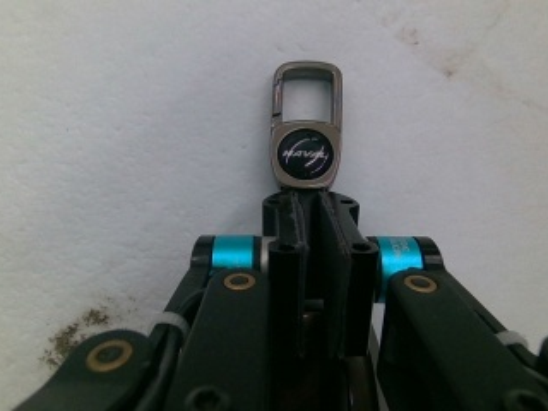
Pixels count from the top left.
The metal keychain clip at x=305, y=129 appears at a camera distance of 9 centimeters.
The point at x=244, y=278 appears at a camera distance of 7 centimeters.
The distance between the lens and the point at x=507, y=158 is 12 centimeters.
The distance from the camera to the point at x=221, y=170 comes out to 12 centimeters.
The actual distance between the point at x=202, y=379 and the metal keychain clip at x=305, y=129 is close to 6 centimeters.
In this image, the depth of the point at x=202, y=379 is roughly 5 centimeters.
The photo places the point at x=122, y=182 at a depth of 12 centimeters.
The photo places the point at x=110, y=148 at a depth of 12 centimeters.
